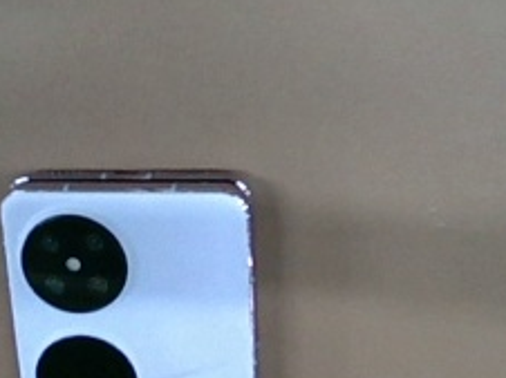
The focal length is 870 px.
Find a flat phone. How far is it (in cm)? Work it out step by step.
Location: (142, 307)
Opposite edges: (12, 307), (254, 307)
Apparent size = 254 - 12 = 242 px
Actual size ≈ 7.1 cm
Distance = focal length * actual size / apparent size = 870 * 7.1 / 242 = 25.5 cm
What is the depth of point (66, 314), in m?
0.253
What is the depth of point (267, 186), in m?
0.254
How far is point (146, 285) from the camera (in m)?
0.248
